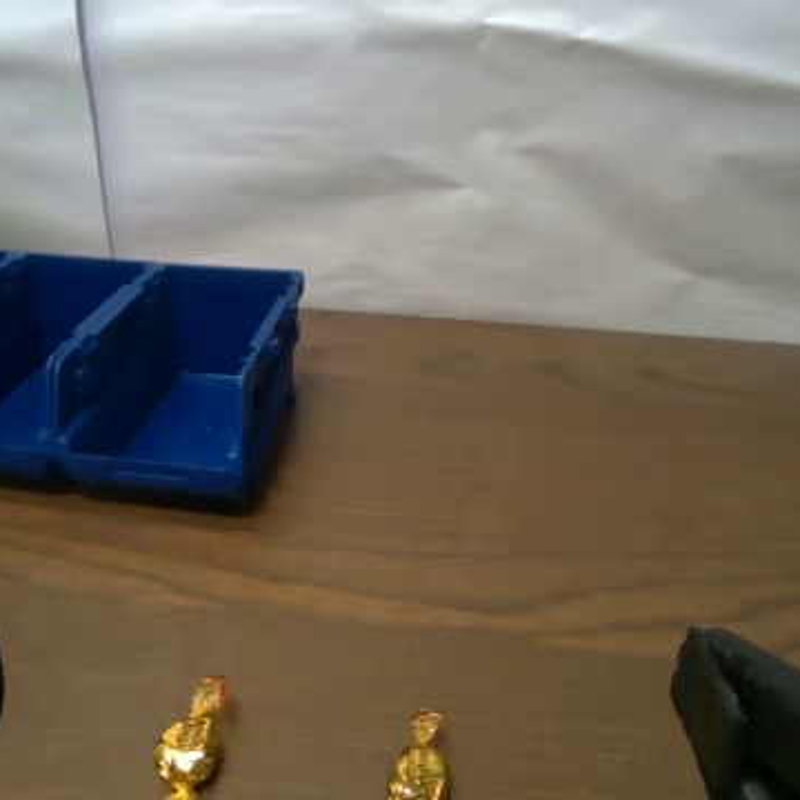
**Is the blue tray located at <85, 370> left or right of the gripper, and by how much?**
14.1 centimeters left

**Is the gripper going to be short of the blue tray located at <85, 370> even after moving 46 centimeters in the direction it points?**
No

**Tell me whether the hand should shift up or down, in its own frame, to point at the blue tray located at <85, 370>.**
Down

